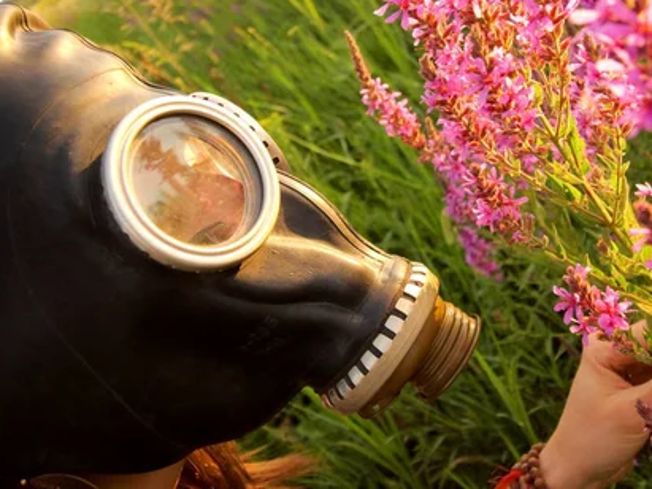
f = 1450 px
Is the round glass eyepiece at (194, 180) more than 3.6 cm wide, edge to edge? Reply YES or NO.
YES
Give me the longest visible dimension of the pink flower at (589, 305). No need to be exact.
About 3 cm
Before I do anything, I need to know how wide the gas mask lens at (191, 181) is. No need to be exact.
About 7 cm
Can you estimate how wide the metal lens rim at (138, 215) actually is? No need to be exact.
About 7 cm
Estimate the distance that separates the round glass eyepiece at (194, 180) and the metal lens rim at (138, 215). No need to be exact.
About 4 cm
